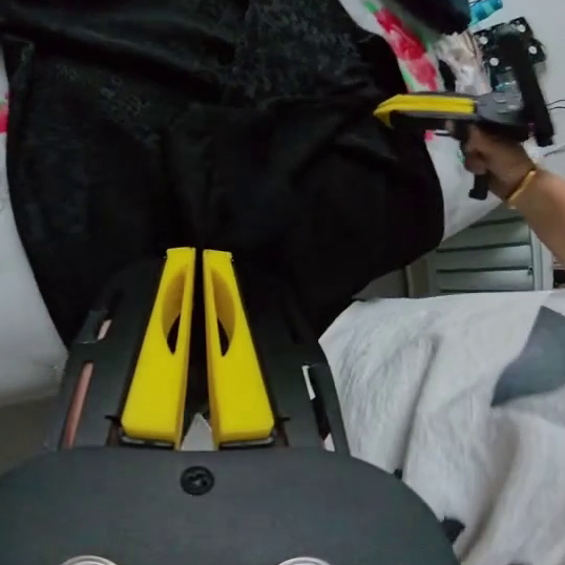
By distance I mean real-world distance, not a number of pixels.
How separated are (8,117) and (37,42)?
0.071m

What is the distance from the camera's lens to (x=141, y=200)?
7.49 inches

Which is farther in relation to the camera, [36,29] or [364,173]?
[364,173]

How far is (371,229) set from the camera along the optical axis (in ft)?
1.131

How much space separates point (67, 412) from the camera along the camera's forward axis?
5.4cm

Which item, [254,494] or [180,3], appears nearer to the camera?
[254,494]

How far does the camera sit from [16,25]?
0.341ft

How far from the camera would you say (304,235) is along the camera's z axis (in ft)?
0.906

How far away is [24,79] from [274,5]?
0.303m

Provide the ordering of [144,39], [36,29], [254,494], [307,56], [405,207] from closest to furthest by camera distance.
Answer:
1. [254,494]
2. [36,29]
3. [144,39]
4. [307,56]
5. [405,207]

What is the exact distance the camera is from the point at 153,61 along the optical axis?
0.186m

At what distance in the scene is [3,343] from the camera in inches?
5.46

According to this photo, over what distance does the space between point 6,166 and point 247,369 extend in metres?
0.210

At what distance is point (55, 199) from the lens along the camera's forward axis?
153 millimetres

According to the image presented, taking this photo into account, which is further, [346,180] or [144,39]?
[346,180]

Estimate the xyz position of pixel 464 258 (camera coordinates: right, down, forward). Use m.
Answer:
(0.981, -0.100, 1.457)

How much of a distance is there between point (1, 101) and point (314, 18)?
39.4cm

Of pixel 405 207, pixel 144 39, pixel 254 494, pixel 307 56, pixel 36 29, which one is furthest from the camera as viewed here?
pixel 405 207

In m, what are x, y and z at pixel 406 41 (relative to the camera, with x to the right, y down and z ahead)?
(0.310, -0.501, 0.497)

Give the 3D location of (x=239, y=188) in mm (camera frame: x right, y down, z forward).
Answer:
(-33, -76, 231)

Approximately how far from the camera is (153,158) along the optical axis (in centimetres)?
19.4

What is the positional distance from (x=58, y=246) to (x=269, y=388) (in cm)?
17.3

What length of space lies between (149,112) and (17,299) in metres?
0.175
